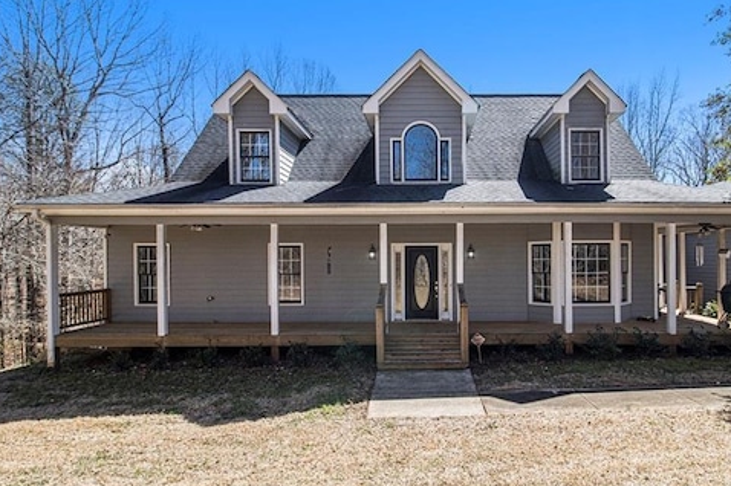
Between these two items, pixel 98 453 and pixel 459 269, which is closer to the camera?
pixel 98 453

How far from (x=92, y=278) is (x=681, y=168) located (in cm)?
3055

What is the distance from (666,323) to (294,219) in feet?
29.2

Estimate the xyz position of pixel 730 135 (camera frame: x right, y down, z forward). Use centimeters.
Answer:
(848, -251, 1072)

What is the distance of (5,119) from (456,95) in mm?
13000

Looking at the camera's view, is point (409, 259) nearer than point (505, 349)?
No

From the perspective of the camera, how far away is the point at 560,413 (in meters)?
6.99

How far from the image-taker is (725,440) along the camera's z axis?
566 centimetres

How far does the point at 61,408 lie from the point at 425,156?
8.62 m

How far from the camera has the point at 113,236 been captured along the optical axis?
13152 millimetres

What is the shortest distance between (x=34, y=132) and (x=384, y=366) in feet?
45.7

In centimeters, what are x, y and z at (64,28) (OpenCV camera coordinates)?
(-1064, -771, 1886)

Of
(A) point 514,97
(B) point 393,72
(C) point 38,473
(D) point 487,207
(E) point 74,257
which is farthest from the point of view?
(E) point 74,257

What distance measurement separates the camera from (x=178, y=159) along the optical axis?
25.3 metres

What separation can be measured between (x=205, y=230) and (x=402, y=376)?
6.42m

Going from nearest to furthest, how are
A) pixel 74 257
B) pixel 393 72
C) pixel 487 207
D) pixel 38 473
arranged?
1. pixel 38 473
2. pixel 487 207
3. pixel 393 72
4. pixel 74 257

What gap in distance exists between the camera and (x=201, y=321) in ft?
41.9

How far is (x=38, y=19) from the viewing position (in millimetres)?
18400

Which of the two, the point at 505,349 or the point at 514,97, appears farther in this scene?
the point at 514,97

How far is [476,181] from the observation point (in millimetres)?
11966

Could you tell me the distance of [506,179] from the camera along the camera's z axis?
39.4 ft

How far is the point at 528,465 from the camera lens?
5300mm

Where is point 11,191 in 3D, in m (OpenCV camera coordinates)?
(-10.32, -1.53, 15.74)
